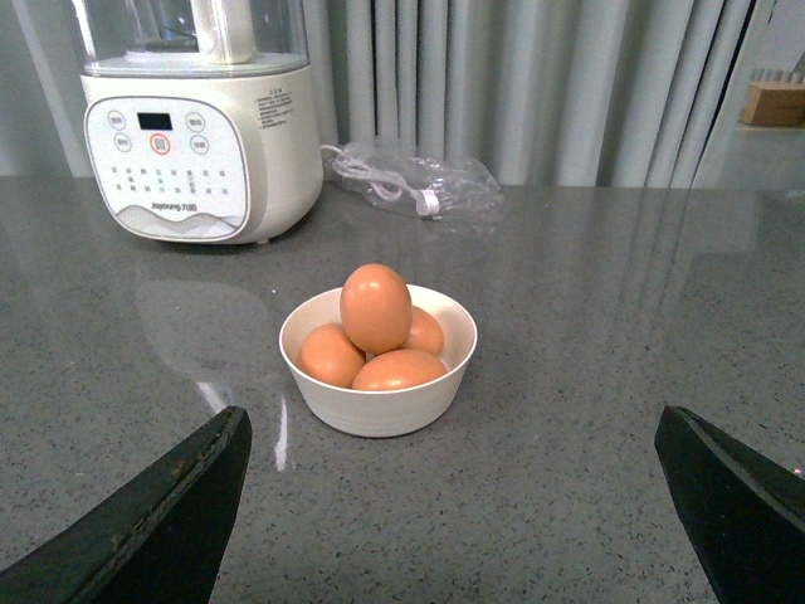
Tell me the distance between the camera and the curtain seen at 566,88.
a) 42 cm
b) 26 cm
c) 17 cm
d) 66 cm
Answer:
d
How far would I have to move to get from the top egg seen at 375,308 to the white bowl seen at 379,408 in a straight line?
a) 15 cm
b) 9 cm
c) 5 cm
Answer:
c
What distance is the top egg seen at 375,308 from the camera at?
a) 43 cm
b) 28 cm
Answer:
b
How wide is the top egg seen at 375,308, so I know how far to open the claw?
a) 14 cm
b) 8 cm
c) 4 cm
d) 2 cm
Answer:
c
